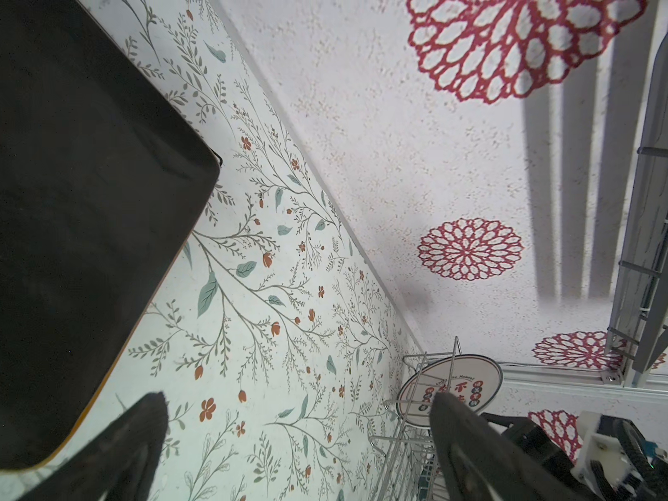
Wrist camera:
[request] farther from camera: the spot at pixel <538, 87> than the spot at pixel <229, 150>?
[reply] yes
[request] What's the straight distance from the spot at pixel <198, 167> over to the spot at pixel <450, 168>? [centimeters] Digits only.
[reply] 37.4
[request] For the log: distance between the spot at pixel <313, 158> and the spot at pixel <229, 150>? [centimeters] Digits only.
[reply] 16.9
[request] How far from the camera would you say the spot at pixel <450, 168> is? [centimeters] Digits only.
[reply] 45.0
[request] How far is the spot at pixel <44, 167> from the spot at pixel <538, 87>? [centimeters] Digits only.
[reply] 46.5
[request] Which of the two, the spot at pixel <198, 167> or the spot at pixel <44, 167>, is further from the camera?
[reply] spot at pixel <198, 167>
